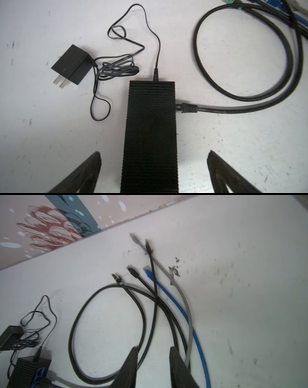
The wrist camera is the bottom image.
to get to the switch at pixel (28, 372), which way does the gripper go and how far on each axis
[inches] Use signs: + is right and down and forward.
[-10.2, 6.2, 2.7]
